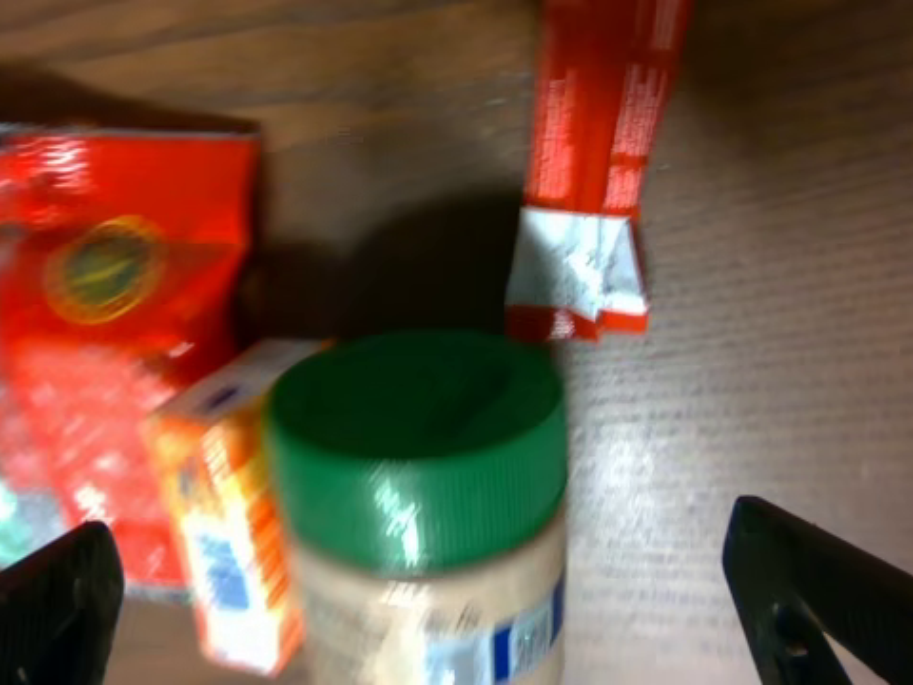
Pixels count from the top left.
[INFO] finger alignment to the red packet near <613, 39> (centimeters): 4 to the right, then 7 up
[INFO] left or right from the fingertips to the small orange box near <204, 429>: left
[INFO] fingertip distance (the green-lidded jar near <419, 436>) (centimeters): 3
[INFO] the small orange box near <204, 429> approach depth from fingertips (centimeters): 4
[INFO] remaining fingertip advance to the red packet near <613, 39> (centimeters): 6
